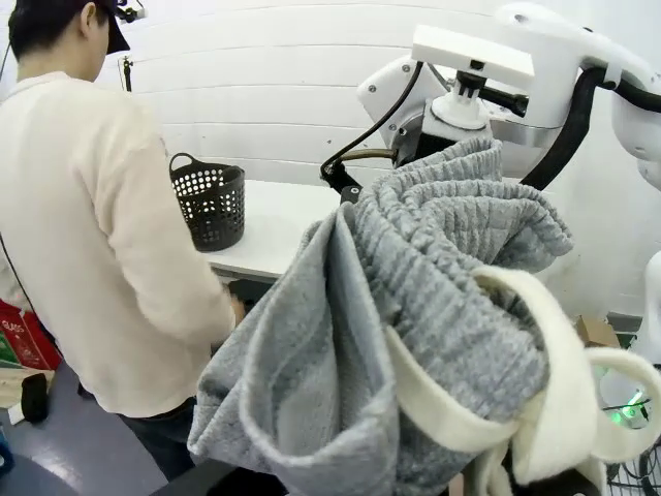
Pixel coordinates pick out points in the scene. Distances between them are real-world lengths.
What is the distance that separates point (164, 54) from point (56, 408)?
189.4 cm

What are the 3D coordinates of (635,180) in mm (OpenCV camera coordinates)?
(1480, -347, 1340)

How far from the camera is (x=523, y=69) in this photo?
192 millimetres

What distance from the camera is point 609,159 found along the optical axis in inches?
52.60

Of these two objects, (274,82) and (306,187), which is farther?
(274,82)

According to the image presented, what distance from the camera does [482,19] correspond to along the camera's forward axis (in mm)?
1272

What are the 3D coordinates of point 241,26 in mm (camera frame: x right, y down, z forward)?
(-406, -1047, 1481)

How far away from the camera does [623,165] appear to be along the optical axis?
4.360 ft

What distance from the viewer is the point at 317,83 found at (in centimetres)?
155.8

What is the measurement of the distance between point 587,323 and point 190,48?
7.759 feet

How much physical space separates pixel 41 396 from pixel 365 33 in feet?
7.577

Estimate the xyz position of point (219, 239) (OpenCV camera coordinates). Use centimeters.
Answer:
(-30.6, -3.7, 101.7)

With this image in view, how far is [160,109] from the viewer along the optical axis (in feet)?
5.796

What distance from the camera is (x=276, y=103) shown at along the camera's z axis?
1.641m

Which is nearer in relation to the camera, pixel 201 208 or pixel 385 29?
pixel 201 208

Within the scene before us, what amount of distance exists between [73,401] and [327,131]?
1836 millimetres

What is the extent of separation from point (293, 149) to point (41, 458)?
194.3 centimetres

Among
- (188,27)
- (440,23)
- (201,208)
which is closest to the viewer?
(201,208)

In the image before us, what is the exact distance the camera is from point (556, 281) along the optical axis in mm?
1705

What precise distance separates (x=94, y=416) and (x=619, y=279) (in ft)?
9.141

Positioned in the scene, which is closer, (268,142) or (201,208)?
(201,208)

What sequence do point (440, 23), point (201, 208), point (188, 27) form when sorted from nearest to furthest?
point (201, 208)
point (440, 23)
point (188, 27)

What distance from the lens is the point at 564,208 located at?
151.4 centimetres
